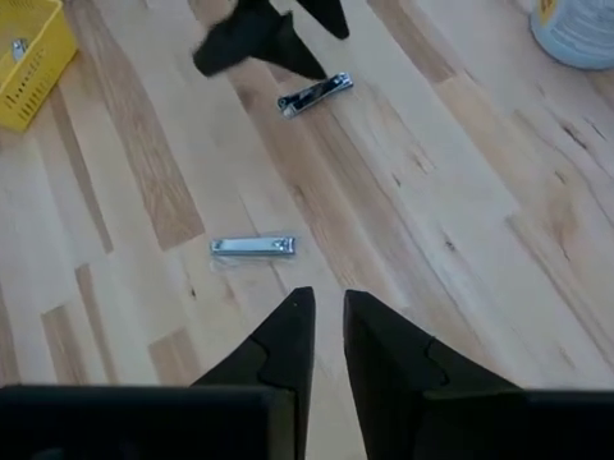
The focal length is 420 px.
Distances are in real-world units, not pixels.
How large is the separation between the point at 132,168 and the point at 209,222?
10.8 cm

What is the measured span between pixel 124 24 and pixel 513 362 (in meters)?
0.539

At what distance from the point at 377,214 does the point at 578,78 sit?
238mm

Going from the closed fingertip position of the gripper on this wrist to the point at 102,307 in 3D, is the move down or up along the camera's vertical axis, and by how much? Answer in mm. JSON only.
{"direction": "down", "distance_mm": 53}

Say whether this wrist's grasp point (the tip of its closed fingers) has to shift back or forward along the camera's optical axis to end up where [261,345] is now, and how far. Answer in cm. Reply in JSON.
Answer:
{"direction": "back", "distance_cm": 3.9}

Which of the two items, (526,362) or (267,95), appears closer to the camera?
(526,362)

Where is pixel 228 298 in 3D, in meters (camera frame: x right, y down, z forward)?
(-0.071, 0.061, 0.369)

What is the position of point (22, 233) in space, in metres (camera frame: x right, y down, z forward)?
(-0.291, 0.003, 0.408)

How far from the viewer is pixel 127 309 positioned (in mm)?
373

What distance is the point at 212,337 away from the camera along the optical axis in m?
0.358

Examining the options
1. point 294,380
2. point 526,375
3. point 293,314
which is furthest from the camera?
point 526,375

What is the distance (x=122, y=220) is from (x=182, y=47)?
0.211 metres

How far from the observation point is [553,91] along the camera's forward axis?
0.405 m

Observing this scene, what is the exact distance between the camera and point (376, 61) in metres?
0.434

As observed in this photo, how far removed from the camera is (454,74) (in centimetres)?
42.0

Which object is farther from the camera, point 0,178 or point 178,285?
point 0,178

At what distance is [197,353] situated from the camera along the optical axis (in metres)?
0.355

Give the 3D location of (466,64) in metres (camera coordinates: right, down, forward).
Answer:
(0.160, -0.167, 0.423)

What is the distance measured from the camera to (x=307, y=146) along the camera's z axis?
1.344 ft

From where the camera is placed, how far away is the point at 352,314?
93 mm

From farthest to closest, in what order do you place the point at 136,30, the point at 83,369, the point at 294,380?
the point at 136,30 → the point at 83,369 → the point at 294,380

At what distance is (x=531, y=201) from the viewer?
37.3cm

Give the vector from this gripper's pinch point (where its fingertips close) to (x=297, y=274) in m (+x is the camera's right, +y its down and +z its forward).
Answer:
(-0.015, 0.020, 0.261)

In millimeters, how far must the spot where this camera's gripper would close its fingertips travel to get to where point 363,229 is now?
273

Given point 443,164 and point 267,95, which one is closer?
point 443,164

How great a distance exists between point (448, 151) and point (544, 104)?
0.340 ft

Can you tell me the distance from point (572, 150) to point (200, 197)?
0.349 metres
